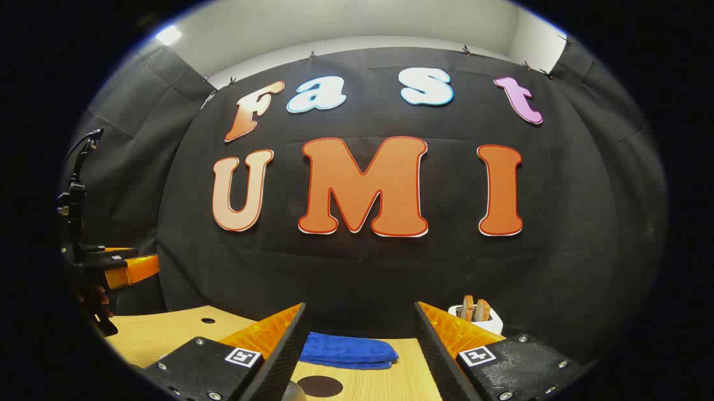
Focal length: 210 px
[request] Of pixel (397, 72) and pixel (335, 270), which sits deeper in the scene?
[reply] Pixel (397, 72)
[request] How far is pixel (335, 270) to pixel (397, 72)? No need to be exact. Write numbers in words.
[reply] Eighty-one centimetres
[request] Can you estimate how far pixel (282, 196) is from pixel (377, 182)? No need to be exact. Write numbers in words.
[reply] Twenty-seven centimetres
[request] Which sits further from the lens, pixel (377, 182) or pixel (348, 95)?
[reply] Pixel (348, 95)
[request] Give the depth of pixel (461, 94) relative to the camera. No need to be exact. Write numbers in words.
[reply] Fifty-six centimetres
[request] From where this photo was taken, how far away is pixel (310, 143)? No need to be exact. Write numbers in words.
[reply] Fifty-seven centimetres
